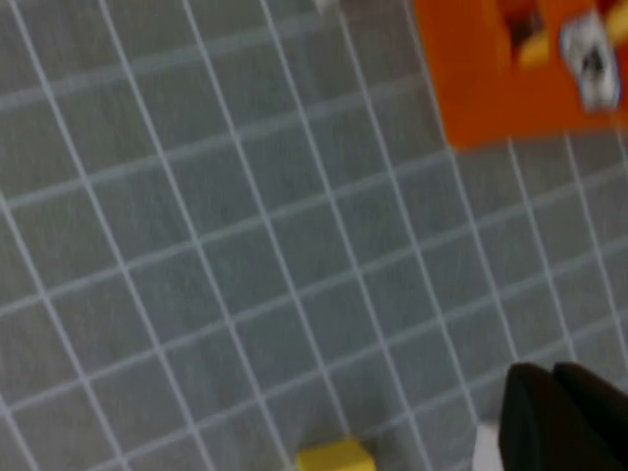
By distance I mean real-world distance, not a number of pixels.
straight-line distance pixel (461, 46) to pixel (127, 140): 18.0 cm.
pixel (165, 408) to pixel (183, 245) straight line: 8.7 cm.
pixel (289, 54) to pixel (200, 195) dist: 9.2 cm.
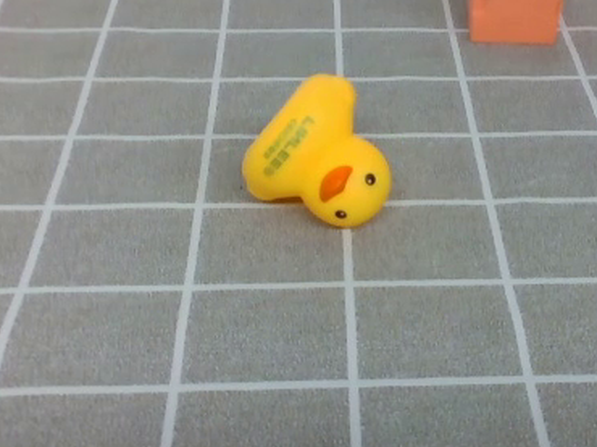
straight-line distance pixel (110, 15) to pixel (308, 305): 20.7 cm.
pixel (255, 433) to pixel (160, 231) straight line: 9.1 cm.
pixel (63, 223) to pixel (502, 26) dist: 20.0 cm.
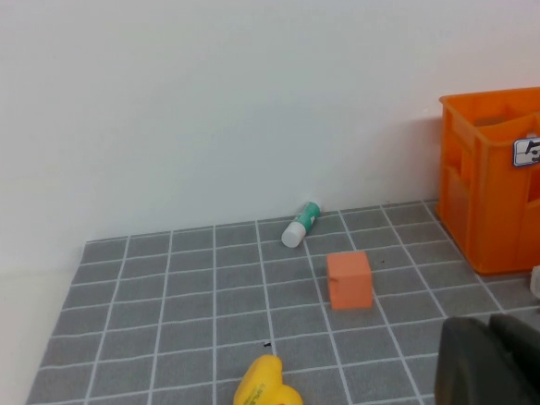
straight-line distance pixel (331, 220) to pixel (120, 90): 27.3 cm.
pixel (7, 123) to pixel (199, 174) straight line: 20.5 cm.
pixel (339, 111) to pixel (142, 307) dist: 29.1 cm.
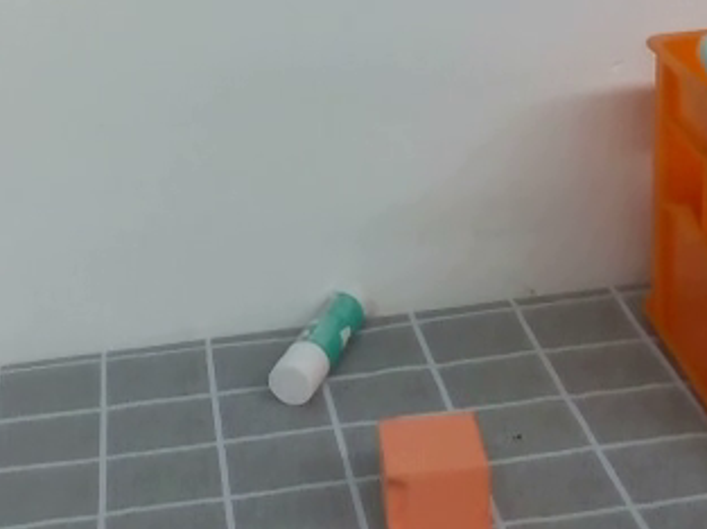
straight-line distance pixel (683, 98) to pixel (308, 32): 16.0 cm.
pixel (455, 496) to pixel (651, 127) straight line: 23.7 cm.
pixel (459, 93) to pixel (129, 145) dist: 15.1 cm.
